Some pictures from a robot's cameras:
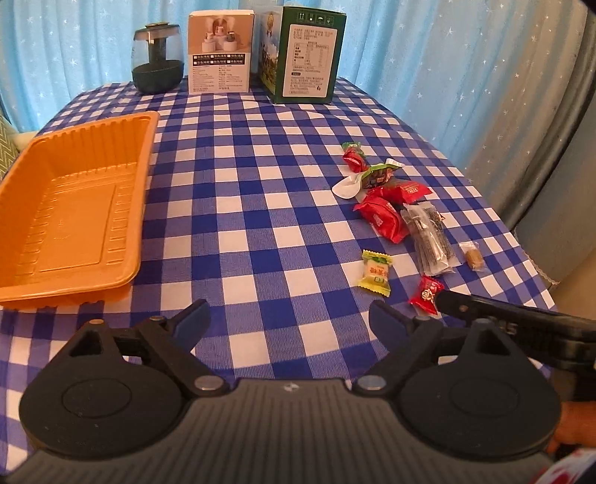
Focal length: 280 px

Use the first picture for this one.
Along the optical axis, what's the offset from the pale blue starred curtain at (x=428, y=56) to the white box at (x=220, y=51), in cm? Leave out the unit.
-21
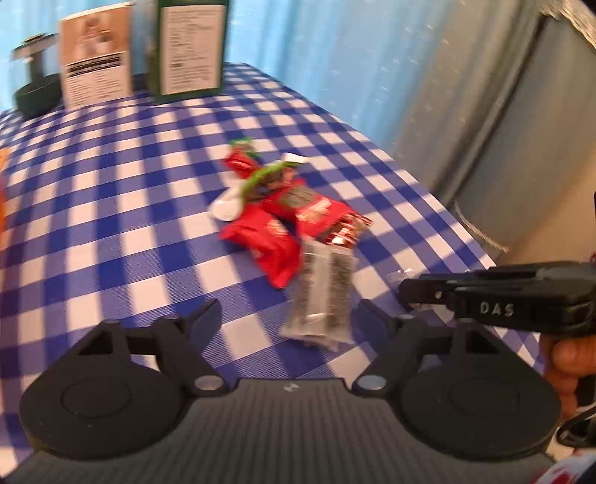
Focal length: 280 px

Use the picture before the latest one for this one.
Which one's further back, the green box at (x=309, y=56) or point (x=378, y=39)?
point (x=378, y=39)
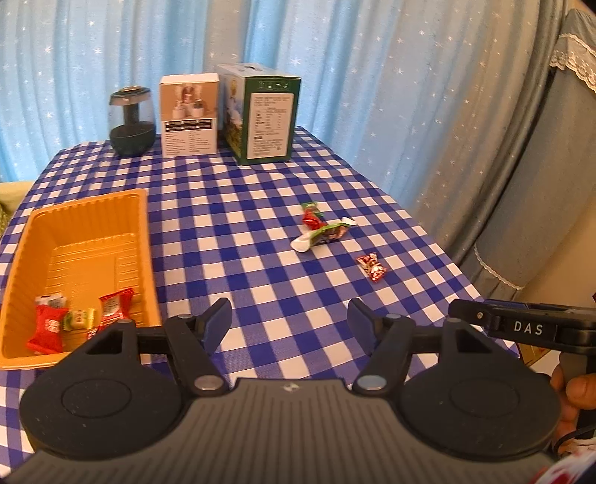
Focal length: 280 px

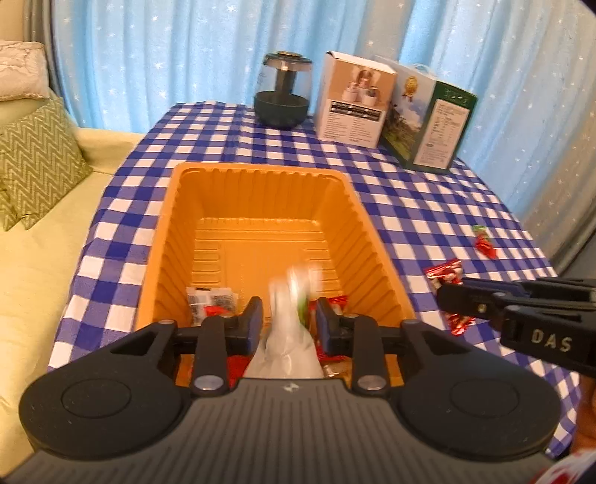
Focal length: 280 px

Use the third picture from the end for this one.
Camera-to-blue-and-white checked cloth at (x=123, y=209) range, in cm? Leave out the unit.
23
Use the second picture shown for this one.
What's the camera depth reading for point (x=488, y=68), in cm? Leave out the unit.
69
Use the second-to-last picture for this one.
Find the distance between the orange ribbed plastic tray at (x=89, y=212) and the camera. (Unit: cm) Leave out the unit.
35
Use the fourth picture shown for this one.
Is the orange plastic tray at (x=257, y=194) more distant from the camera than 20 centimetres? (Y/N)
Y.
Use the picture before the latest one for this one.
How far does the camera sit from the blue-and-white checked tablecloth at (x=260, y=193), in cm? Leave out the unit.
53
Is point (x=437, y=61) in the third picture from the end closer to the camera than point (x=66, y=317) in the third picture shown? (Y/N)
N.
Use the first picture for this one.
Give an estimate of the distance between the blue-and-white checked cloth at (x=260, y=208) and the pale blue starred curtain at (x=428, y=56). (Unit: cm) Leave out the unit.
81
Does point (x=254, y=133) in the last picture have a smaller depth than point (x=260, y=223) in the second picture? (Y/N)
N.
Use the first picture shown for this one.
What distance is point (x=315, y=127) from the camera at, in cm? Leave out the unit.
45
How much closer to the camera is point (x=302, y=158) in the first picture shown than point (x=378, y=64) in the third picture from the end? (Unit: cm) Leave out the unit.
34
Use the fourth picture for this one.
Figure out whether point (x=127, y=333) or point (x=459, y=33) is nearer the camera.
point (x=127, y=333)
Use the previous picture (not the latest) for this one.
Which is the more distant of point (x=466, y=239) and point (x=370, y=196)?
point (x=466, y=239)
